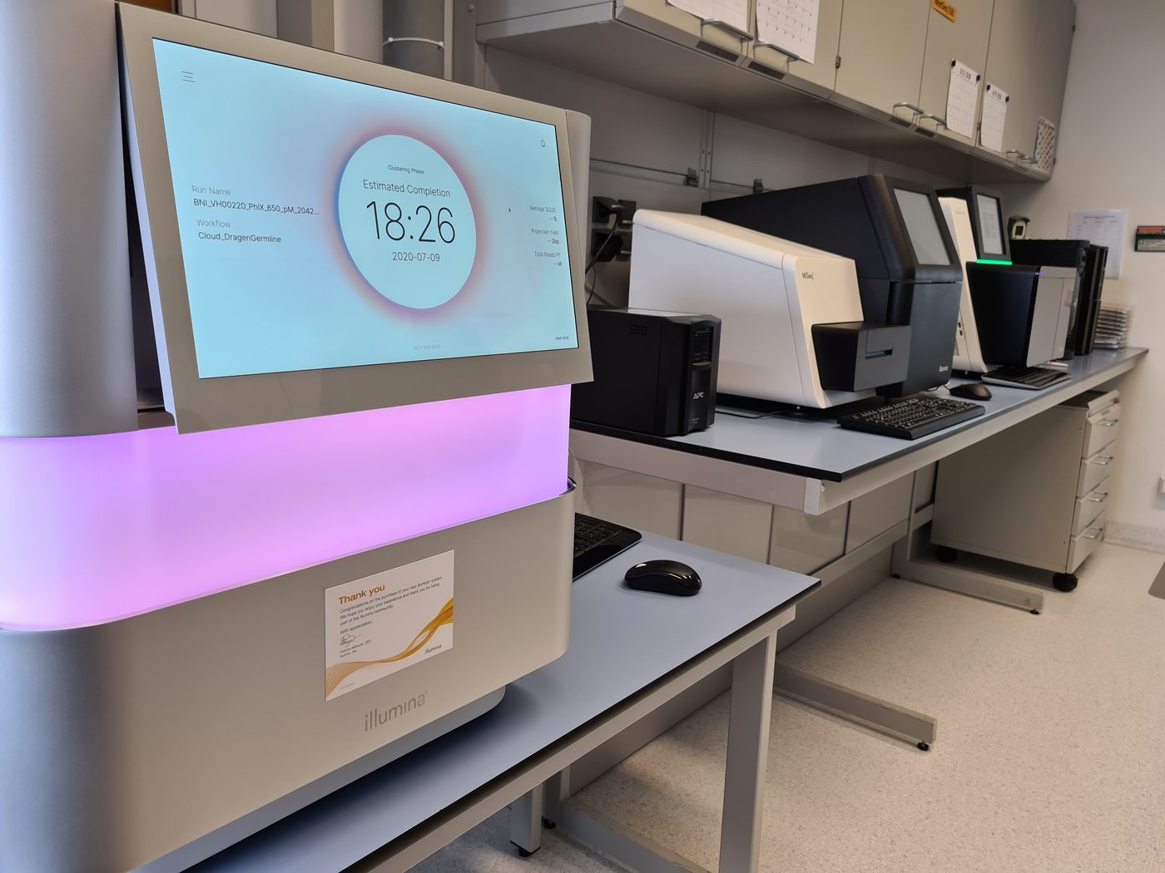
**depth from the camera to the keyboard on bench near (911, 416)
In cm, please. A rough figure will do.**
roughly 267 centimeters

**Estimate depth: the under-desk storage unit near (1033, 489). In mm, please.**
roughly 4368 millimeters

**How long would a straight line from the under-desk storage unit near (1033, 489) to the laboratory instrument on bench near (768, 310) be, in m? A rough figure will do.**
roughly 2.25 meters

